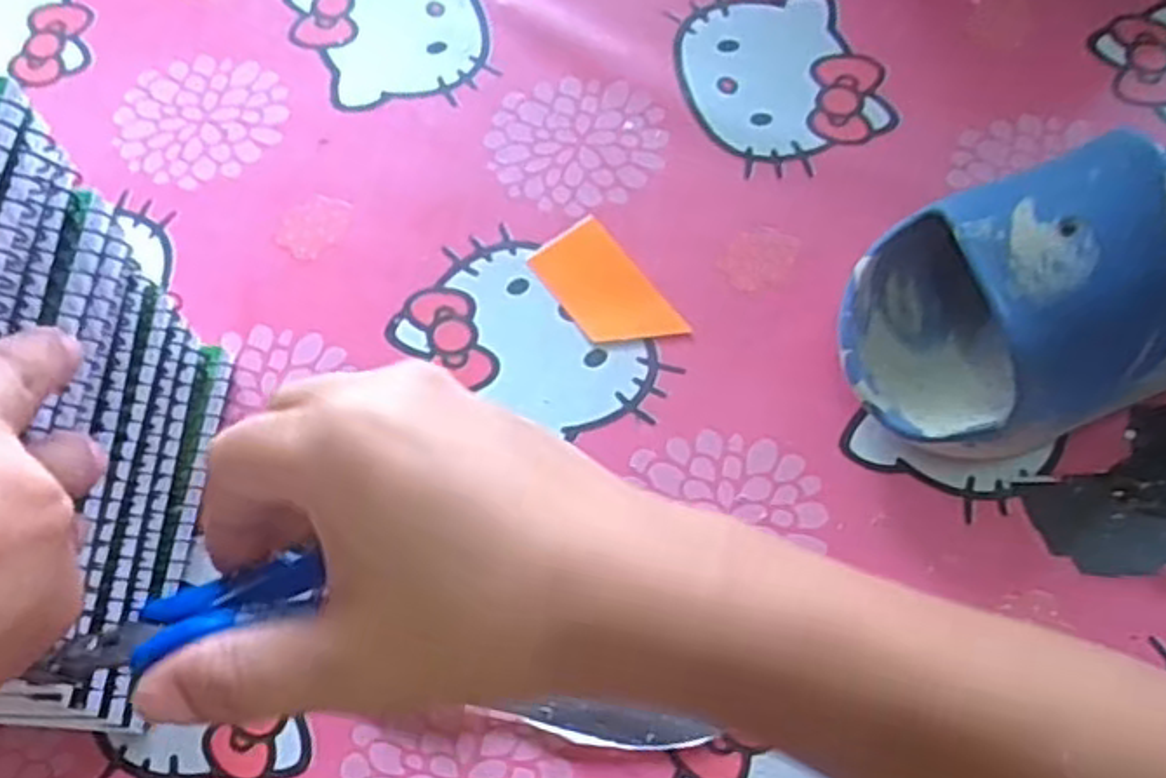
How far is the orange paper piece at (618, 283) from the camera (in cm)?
34.3
